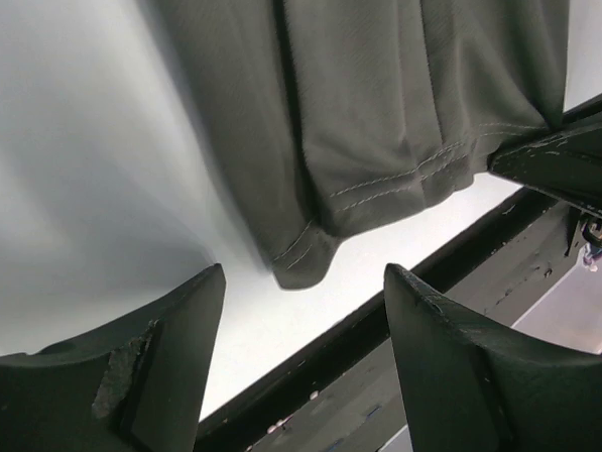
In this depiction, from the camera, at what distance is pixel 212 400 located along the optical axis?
182mm

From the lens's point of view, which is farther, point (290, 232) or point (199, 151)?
point (290, 232)

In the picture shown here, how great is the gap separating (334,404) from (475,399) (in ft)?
0.624

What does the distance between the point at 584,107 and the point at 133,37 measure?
201mm

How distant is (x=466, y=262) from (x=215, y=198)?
208mm

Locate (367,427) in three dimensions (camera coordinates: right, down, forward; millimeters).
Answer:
(48, 146, 283)

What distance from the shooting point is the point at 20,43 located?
0.304 feet

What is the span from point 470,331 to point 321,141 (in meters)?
0.078

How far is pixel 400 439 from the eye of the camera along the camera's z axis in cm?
33.1

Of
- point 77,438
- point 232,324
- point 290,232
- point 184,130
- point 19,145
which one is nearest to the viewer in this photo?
point 77,438

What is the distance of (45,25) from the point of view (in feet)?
0.308

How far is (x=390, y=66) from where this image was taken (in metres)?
0.134

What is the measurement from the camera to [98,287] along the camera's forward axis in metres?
0.128

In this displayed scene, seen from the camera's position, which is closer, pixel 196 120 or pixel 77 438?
pixel 77 438

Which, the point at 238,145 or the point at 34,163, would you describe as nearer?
the point at 34,163

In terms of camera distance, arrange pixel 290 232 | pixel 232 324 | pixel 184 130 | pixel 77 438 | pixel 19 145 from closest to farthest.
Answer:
pixel 77 438 → pixel 19 145 → pixel 184 130 → pixel 290 232 → pixel 232 324

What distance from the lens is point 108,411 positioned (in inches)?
2.64

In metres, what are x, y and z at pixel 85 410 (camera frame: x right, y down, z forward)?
(-0.033, 0.028, 0.060)

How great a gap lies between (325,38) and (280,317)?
0.398ft

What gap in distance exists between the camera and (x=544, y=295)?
1.307ft

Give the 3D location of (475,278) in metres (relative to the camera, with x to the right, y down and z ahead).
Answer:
(0.129, 0.039, 0.288)

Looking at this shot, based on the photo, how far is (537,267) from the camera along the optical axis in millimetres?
350

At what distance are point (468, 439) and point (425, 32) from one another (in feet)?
0.437
